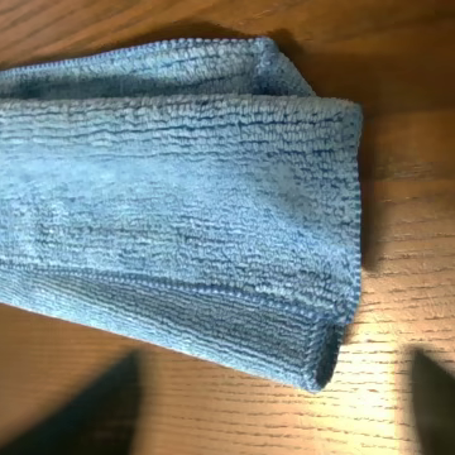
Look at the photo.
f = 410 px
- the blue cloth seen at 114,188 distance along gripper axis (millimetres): 81
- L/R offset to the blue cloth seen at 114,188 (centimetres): left: 6.2
